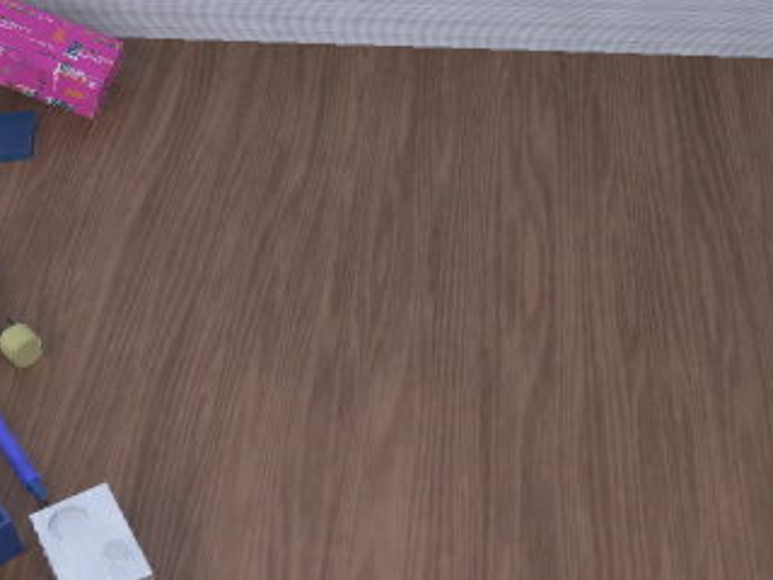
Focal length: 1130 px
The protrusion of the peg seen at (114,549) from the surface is 0.007 m.
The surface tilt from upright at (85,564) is 90 deg.
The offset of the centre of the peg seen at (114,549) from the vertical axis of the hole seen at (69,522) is 0.042 m.
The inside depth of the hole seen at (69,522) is 0.005 m.
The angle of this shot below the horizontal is 44 deg.
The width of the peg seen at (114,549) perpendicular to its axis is 0.016 m.
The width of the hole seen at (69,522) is 0.027 m.
